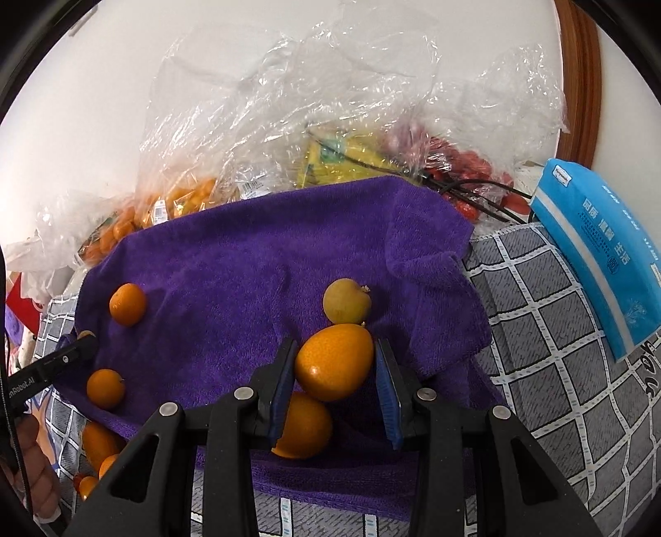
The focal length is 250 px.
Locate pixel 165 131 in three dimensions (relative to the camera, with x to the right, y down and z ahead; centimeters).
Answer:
(-22.0, -19.3, 23.2)

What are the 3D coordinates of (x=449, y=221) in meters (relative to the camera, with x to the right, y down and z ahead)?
(0.079, -0.041, 0.161)

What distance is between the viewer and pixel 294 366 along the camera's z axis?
0.342ft

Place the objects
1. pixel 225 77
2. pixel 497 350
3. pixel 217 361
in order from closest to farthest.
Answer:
pixel 497 350, pixel 217 361, pixel 225 77

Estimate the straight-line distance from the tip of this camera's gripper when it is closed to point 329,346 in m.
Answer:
0.027

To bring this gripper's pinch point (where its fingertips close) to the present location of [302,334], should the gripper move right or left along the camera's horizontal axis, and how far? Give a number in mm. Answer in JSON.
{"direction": "left", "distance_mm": 21}

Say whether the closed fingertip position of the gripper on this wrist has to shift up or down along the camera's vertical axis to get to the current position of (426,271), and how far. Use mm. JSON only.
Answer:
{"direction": "up", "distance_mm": 41}

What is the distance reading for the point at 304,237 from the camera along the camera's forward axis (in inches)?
8.28

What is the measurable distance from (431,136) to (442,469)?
271mm

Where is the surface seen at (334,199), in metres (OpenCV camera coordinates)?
(-0.001, -0.067, 0.202)

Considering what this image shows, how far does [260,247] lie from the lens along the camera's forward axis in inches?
8.38

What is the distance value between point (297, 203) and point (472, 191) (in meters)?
0.157

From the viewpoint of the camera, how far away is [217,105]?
23.1 centimetres

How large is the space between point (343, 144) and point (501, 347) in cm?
21.2

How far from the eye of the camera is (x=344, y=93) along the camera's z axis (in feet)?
0.600

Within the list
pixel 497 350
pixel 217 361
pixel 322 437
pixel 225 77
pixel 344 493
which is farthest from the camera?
pixel 225 77

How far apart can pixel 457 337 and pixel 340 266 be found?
0.108 meters

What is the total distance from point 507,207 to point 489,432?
21.2 cm

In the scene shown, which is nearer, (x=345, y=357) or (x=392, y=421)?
(x=392, y=421)

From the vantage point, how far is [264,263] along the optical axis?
7.86 inches

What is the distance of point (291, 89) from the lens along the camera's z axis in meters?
0.200

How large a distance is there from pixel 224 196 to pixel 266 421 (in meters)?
0.247

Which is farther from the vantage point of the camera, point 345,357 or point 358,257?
point 358,257

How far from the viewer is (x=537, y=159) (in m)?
0.285

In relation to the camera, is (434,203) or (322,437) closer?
(322,437)

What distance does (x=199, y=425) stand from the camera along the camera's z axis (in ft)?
0.207

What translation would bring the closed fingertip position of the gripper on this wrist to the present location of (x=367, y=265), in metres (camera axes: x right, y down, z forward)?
(0.021, -0.048, 0.050)
